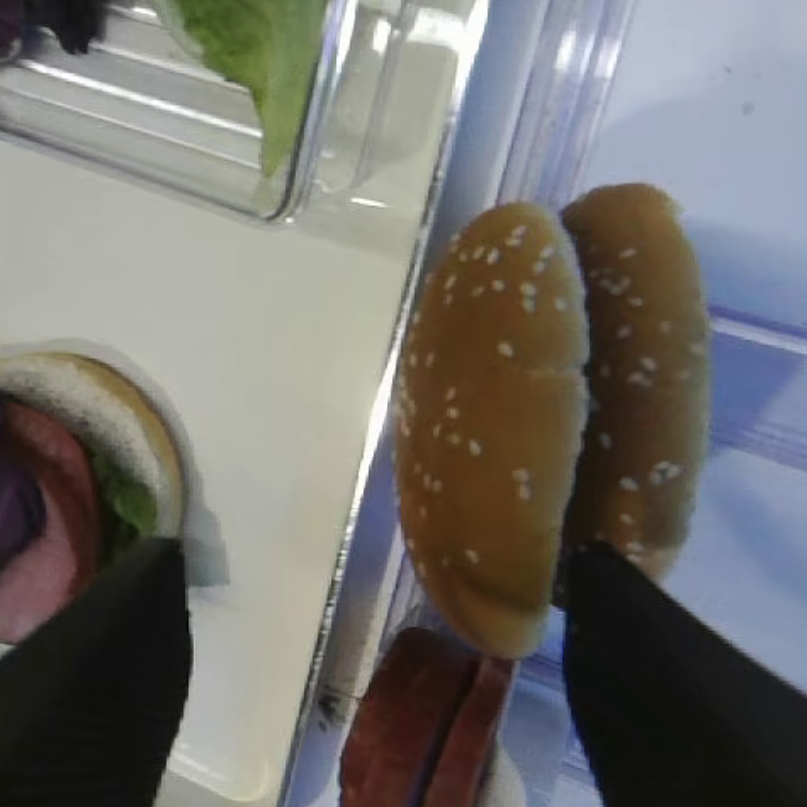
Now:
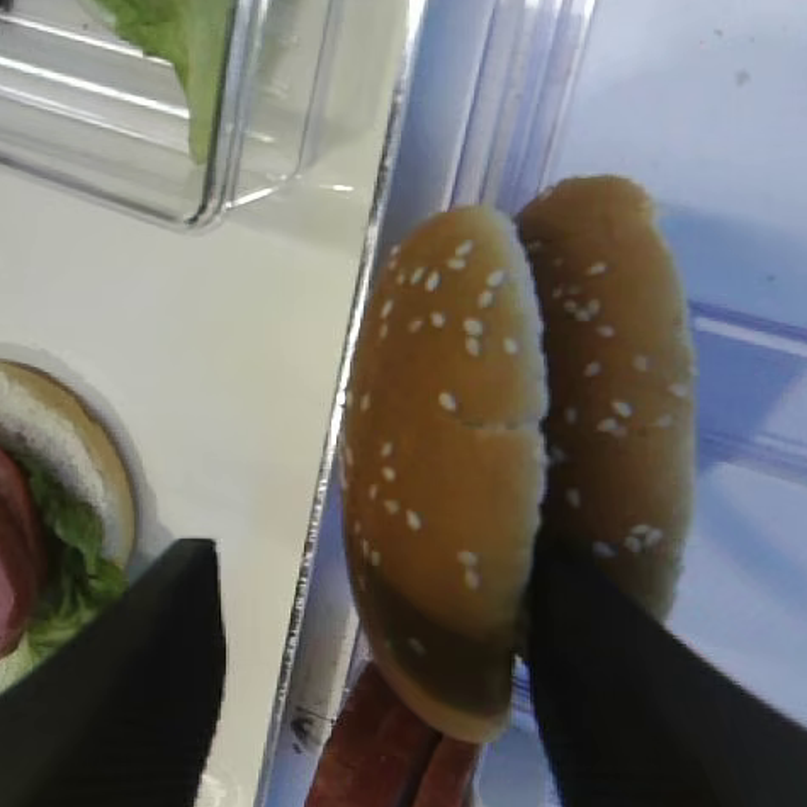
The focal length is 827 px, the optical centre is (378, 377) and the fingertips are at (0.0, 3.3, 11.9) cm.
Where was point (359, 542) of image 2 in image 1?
[420, 479]
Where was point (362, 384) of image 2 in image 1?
[427, 345]
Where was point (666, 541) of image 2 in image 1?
[683, 476]
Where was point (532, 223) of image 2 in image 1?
[571, 219]
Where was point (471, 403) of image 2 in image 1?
[526, 350]
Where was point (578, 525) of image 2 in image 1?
[608, 464]
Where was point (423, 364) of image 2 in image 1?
[485, 321]
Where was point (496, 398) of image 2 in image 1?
[547, 346]
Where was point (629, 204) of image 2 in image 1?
[655, 204]
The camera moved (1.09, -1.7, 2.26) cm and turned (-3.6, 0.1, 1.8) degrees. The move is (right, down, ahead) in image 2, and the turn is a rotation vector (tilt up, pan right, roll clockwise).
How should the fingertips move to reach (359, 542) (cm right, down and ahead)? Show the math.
Match in image 1: (420, 479)
Lens distortion: small
With the camera's turn undone = (420, 479) rotated by (3.6, -0.1, -1.8) degrees = (421, 425)
Shift in y = 425 - 542 = -117 px
Pixels from centre = 425 - 377 = 48 px
Depth = (focal length · move down - pixels from centre · move ahead) / shift = (827 · (-1.7) - 48 · 2.26) / (-117) = (-1405.9 - 108.48) / (-117) = -1514.38 / (-117) = 12.9 cm
Right of the camera = (x - centre x) · depth / focal length = (359 - 378) · 12.9 / 827 = -0.3 cm
Down from the camera = (y - centre y) · depth / focal length = (542 - 377) · 12.9 / 827 = 2.6 cm
From the fingertips = (right, down, depth) - fingertips = (-0.3, 2.6, 12.9) - (0.0, 3.3, 11.9) = (-0.3, -0.7, 1.0) cm
If I closed now, would that point be between the fingertips? maybe
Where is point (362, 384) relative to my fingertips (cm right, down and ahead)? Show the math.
Match in image 1: (427, 345)
Lens distortion: small
With the camera's turn undone = (427, 345) rotated by (3.6, -0.1, -1.8) degrees = (424, 291)
Shift in y = 291 - 384 = -93 px
Pixels from centre = 291 - 377 = -86 px
Depth = (focal length · move down - pixels from centre · move ahead) / shift = (827 · (-1.7) - (-86) · 2.26) / (-93) = (-1405.9 - (-194.36)) / (-93) = -1211.54 / (-93) = 13.0 cm
Right of the camera = (x - centre x) · depth / focal length = (362 - 378) · 13.0 / 827 = -0.3 cm
Down from the camera = (y - centre y) · depth / focal length = (384 - 377) · 13.0 / 827 = 0.1 cm
From the fingertips = (right, down, depth) - fingertips = (-0.3, 0.1, 13.0) - (0.0, 3.3, 11.9) = (-0.3, -3.2, 1.1) cm
If I closed now, would that point be between the fingertips? no
